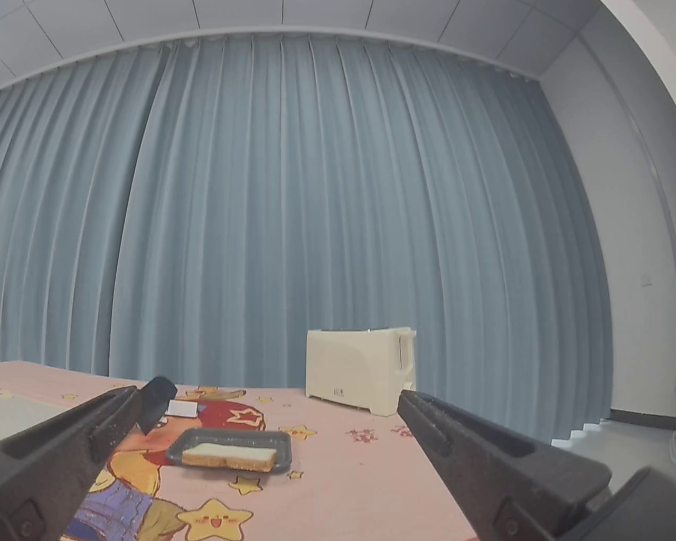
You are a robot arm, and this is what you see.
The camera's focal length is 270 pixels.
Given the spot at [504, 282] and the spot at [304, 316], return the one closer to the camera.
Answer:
spot at [304, 316]
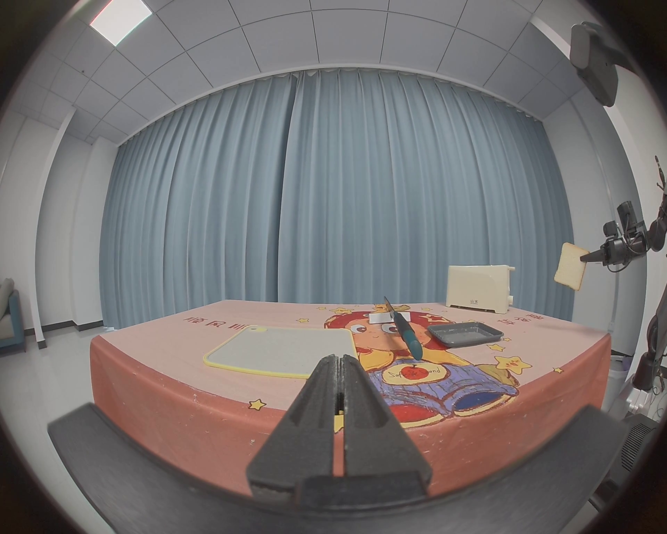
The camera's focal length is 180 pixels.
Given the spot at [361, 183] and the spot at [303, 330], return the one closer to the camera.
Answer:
spot at [303, 330]
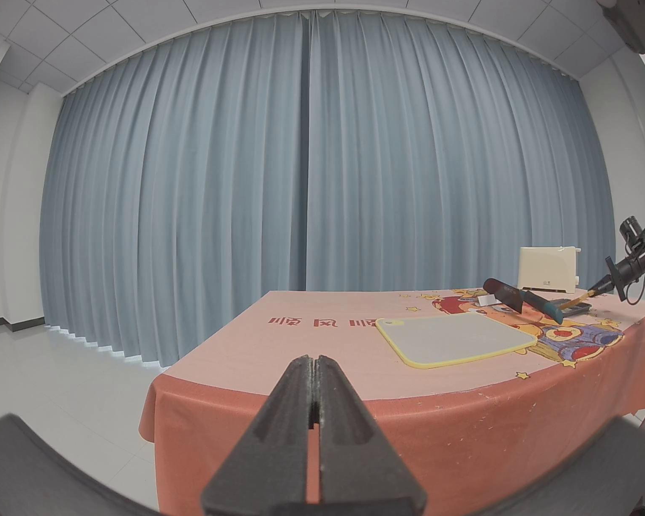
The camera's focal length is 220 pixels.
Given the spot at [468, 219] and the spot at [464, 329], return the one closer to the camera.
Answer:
spot at [464, 329]
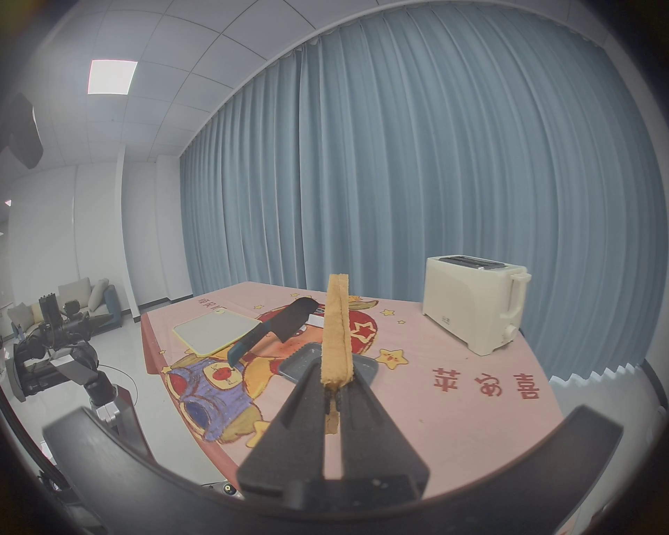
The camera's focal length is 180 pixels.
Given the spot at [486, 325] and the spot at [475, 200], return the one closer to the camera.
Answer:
spot at [486, 325]
